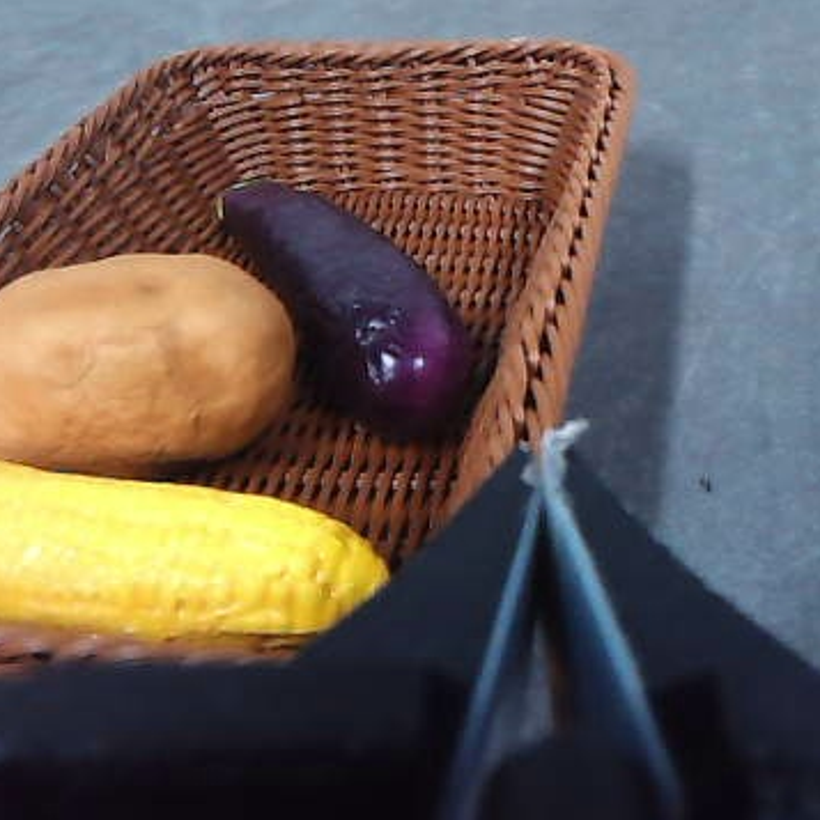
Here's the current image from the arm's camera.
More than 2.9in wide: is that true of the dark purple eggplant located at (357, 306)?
no
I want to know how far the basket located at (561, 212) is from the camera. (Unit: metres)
About 0.30m from the camera.
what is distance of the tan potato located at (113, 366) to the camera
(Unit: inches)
Its depth is about 10in.
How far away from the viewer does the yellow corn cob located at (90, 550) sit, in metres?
Looks like 0.22m.
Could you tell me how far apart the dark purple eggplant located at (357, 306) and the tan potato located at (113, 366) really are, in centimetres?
roughly 6cm
